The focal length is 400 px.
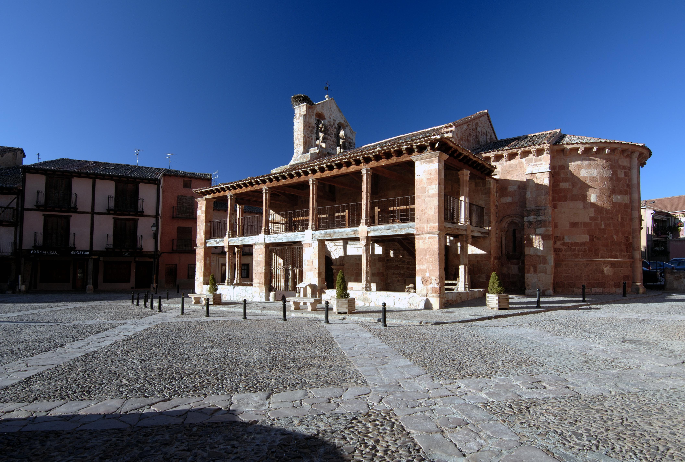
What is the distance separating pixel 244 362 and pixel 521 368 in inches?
163

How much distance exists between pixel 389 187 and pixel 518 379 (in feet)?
52.1

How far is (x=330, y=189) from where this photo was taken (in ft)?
74.2

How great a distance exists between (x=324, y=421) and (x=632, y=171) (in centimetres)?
1957

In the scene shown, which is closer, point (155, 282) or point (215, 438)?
point (215, 438)

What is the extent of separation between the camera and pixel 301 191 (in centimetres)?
2206

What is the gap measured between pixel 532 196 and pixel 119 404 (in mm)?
17220

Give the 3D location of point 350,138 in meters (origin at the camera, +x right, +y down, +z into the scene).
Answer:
(0.57, -6.72, 29.14)

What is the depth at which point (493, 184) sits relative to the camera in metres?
17.8

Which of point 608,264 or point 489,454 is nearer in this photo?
point 489,454

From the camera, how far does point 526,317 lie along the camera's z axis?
1143cm

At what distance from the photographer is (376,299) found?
587 inches

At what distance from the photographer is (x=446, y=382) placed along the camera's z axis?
16.9 feet

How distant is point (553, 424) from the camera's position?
3820 millimetres

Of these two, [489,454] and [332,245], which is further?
[332,245]

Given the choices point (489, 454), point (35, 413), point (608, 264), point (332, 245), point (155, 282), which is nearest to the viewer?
point (489, 454)

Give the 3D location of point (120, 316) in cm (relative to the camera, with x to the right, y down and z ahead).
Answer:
(-724, 277, 1310)

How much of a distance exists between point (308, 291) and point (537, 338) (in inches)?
372

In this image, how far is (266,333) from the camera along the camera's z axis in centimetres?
916

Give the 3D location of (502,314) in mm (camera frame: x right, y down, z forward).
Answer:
(4584, 2391, 11539)

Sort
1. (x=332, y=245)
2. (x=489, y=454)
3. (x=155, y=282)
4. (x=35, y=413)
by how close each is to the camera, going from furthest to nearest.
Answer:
(x=155, y=282) → (x=332, y=245) → (x=35, y=413) → (x=489, y=454)

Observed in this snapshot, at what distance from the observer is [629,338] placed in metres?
8.04

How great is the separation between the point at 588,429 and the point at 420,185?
36.3 ft
